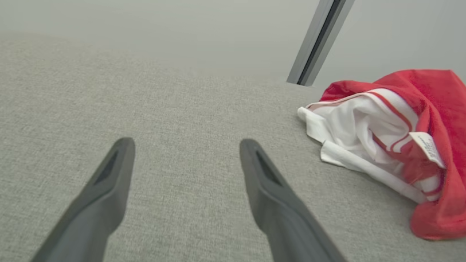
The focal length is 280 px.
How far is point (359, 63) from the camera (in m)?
0.675
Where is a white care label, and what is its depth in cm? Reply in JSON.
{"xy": [422, 137], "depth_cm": 19.8}
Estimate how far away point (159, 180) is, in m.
0.208
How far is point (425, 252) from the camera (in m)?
0.195
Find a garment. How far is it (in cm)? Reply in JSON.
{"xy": [402, 128], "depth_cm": 23.3}
